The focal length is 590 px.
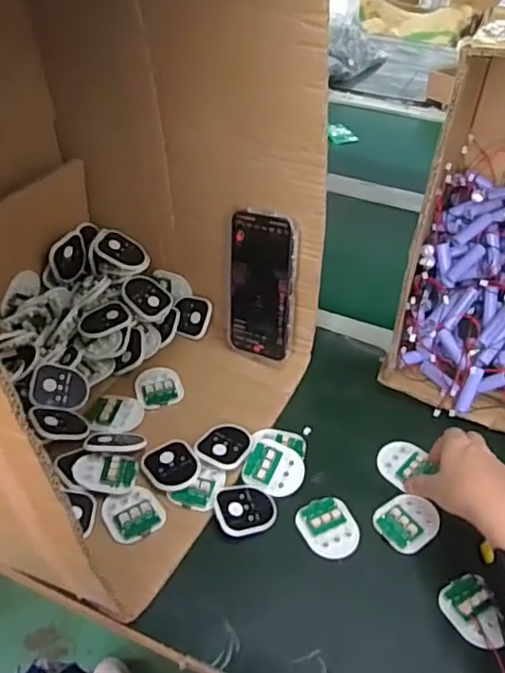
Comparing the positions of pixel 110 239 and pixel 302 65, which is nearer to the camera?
pixel 302 65

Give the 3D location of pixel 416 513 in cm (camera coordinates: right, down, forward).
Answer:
(15.3, 16.5, 53.2)

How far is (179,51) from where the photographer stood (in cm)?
56.0

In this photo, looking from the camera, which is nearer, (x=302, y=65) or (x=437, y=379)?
(x=302, y=65)

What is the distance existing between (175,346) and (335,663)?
380mm

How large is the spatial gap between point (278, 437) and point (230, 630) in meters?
0.196

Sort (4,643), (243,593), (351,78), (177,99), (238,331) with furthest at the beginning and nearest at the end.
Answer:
1. (351,78)
2. (4,643)
3. (238,331)
4. (177,99)
5. (243,593)

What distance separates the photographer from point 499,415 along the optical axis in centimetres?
60.6

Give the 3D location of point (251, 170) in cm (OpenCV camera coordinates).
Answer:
(-0.1, -16.2, 59.5)

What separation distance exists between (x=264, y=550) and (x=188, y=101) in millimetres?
430

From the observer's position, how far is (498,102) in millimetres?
680

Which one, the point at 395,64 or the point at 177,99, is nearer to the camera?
the point at 177,99

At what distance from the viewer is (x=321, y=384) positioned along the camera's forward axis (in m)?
0.667

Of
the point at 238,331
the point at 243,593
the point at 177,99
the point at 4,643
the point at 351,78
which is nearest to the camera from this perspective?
the point at 243,593

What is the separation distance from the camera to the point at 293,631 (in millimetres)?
461

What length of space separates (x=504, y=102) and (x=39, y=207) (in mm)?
527

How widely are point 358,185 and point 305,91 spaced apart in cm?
58.0

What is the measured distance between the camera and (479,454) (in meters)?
0.494

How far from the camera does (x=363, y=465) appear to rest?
0.579 metres

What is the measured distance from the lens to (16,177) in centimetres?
64.8

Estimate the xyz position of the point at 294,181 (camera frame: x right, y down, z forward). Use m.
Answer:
(0.040, -0.148, 0.576)

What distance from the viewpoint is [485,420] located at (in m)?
0.607

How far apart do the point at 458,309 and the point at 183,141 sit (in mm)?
339
